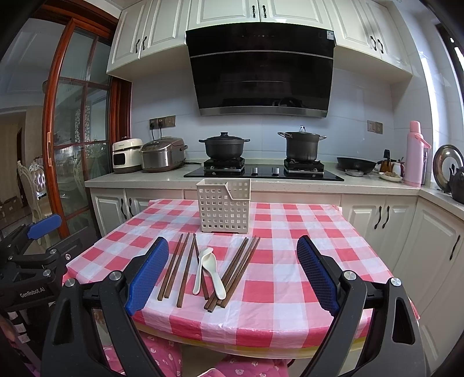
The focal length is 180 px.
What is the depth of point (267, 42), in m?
0.76
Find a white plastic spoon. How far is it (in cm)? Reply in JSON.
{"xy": [208, 250], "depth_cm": 39.8}
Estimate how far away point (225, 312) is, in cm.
24.9
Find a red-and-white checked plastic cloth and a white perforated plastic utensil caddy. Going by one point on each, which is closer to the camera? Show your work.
Red-and-white checked plastic cloth: at (274, 311), depth: about 24.5 cm
White perforated plastic utensil caddy: at (223, 198), depth: about 48.5 cm
Comparison: 24.5 < 48.5
Answer: red-and-white checked plastic cloth
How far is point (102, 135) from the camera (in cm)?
122.4
